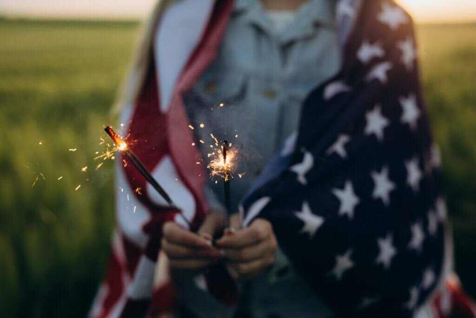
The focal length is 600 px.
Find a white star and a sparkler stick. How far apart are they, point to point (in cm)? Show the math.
White star: pixel (346, 199), depth ≈ 88.6 cm
Sparkler stick: pixel (142, 170), depth ≈ 63.7 cm
Offset in the image plane ≈ 26.6 cm
Depth offset = 88.6 − 63.7 = 24.9 cm
Total distance = √(offset in the image plane² + depth offset²) = √(26.6² + 24.9²) = 36.4 cm
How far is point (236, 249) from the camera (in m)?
0.747
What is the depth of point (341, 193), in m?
0.884
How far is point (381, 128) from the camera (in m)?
0.949
